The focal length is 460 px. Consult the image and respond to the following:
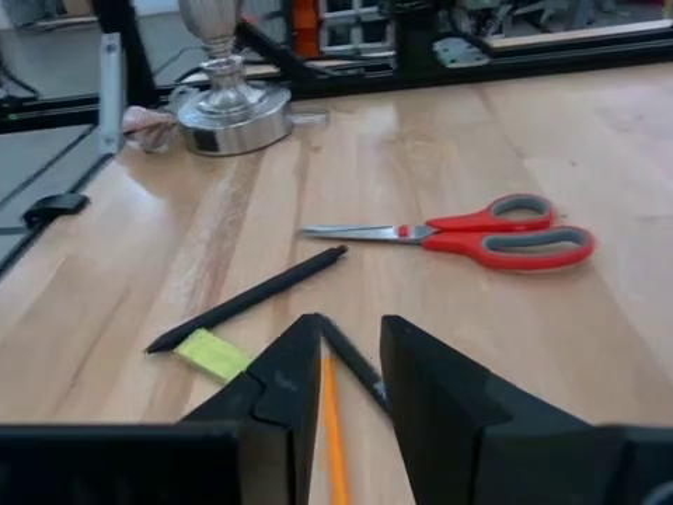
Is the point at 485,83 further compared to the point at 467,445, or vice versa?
the point at 485,83

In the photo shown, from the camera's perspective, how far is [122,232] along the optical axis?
0.370m

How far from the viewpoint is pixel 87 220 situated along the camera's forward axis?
1.280ft

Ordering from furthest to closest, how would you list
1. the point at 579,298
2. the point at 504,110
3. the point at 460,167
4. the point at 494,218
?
the point at 504,110
the point at 460,167
the point at 494,218
the point at 579,298

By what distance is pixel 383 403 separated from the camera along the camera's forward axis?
8.66 inches

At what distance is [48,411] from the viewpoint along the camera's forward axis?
23.4 cm

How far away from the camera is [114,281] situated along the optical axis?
31.9cm

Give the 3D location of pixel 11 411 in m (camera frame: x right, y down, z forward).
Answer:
(-0.178, 0.087, 0.234)

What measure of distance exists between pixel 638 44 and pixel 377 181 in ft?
1.341

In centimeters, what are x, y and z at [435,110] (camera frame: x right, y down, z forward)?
(10.8, -15.7, 50.9)

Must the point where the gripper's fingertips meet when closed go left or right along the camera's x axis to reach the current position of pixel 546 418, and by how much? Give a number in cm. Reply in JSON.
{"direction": "right", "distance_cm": 2.5}

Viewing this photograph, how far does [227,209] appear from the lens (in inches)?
15.08

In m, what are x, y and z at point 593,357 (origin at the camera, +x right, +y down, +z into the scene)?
(0.128, 0.052, 0.236)

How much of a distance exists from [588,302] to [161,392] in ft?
0.793

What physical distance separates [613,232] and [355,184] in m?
0.192

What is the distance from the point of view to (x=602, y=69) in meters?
0.556

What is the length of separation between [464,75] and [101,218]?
44.2cm

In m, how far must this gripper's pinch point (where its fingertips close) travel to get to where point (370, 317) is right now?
0.162

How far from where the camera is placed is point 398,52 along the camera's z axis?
1.835 ft

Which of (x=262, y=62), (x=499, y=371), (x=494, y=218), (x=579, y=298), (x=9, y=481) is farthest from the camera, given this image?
(x=262, y=62)

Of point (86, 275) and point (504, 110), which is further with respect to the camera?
point (504, 110)

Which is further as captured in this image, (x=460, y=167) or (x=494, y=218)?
(x=460, y=167)

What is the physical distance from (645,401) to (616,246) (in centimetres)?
12.0

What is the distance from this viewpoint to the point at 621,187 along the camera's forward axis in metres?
0.353

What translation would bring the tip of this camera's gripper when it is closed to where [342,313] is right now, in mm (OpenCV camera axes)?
(0, 18, 165)

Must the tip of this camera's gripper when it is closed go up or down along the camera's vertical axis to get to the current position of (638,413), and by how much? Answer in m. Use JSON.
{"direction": "down", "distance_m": 0.052}

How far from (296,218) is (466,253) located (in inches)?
5.25
